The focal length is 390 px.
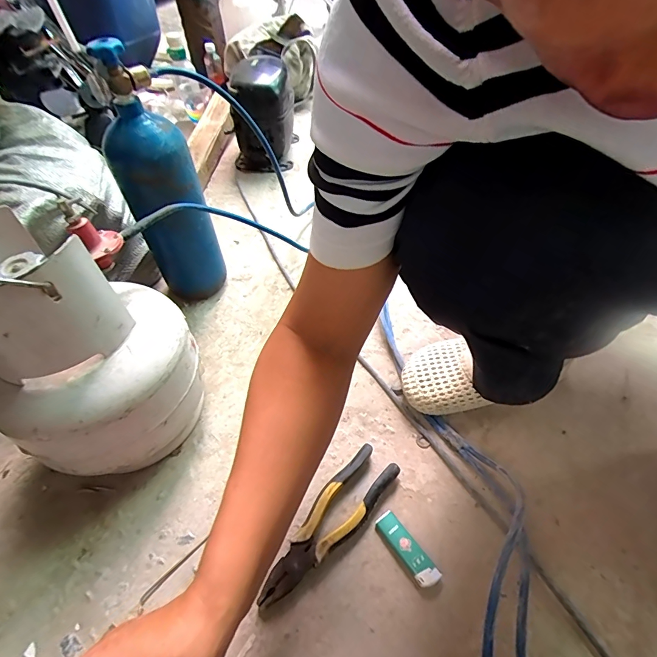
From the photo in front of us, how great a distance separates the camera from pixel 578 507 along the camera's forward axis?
0.448 meters

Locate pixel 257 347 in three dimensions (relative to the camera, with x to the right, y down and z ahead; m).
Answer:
(-0.111, 0.029, 0.607)

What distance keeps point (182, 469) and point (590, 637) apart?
0.461 meters

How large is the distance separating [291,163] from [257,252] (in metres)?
0.331

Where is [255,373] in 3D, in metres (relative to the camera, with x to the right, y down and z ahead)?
(-0.061, 0.038, 0.327)

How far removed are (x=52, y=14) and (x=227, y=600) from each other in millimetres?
1251

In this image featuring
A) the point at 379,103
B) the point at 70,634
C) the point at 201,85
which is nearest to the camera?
the point at 379,103

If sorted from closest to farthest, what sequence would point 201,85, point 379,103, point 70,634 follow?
1. point 379,103
2. point 70,634
3. point 201,85

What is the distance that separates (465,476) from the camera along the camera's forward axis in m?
0.474

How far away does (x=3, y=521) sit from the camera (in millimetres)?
446

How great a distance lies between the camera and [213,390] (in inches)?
21.80

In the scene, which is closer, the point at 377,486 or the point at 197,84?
the point at 377,486

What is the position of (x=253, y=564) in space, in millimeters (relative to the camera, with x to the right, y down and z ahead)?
(-51, 162, 266)

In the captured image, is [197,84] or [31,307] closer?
[31,307]

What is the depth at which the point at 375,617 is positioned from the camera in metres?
0.384

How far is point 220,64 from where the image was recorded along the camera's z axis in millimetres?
1254

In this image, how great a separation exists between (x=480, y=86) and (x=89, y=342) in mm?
364

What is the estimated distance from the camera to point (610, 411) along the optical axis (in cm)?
52.5

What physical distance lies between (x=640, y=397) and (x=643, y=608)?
0.868 feet

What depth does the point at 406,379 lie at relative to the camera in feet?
1.691

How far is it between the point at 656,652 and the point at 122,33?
162.9cm

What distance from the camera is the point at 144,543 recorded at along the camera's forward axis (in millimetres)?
424

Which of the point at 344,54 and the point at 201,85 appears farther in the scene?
the point at 201,85
